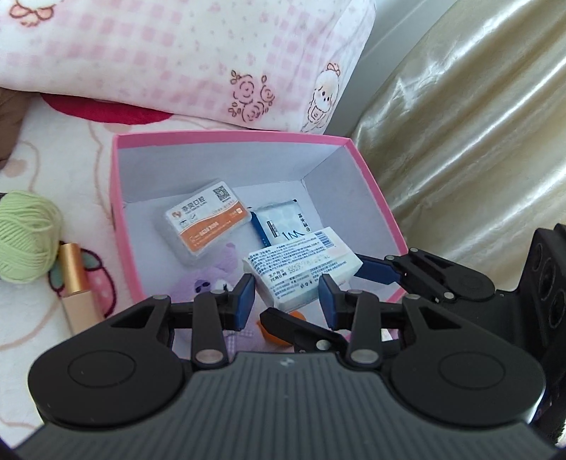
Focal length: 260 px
Q: Let me know the depth of the spot at pixel (502, 203).
A: Roughly 46.2 centimetres
Q: Could you estimate how far the spot at pixel (474, 235) is from the camera?
A: Roughly 52.0 centimetres
Q: Any idea how far the spot at pixel (230, 282) is from the spot at pixel (305, 308)?
A: Roughly 11.9 centimetres
Q: I'd like the distance from the camera to the spot at pixel (235, 222).
A: Roughly 27.1 centimetres
Q: Please tell me the depth of the spot at pixel (175, 24) as seen from the camera.
A: Roughly 21.6 centimetres
Q: How far is it from the spot at pixel (235, 222) over to the spot at pixel (175, 24)?
A: Roughly 23.7 centimetres
Q: Please report the distance between the lens and the spot at pixel (230, 282).
A: Roughly 23.9 centimetres
Q: Please report the distance between the lens and the spot at pixel (440, 94).
A: Roughly 52.7 centimetres
